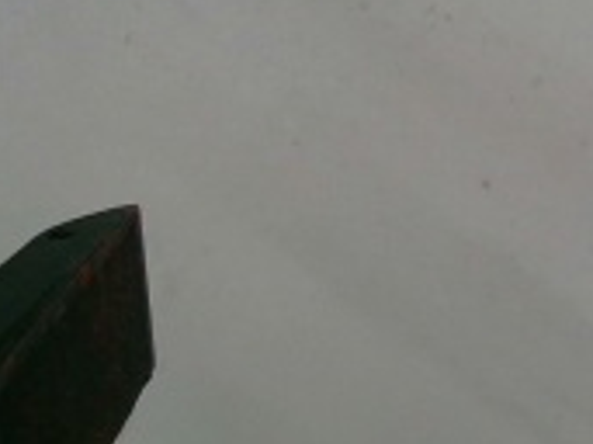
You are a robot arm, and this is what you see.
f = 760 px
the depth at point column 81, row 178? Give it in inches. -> About 10.8 inches.
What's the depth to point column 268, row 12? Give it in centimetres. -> It's about 27.1 centimetres away.
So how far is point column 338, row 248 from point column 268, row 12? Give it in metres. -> Roughly 0.088 metres.
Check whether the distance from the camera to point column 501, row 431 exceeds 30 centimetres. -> no
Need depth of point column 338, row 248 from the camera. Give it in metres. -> Roughly 0.257 metres.
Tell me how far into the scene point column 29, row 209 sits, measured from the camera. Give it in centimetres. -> Approximately 27.6 centimetres.
